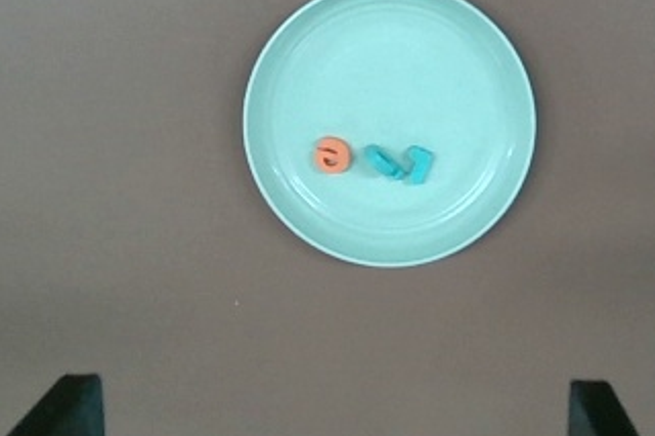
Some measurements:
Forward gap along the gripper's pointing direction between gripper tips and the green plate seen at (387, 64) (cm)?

39.5 centimeters

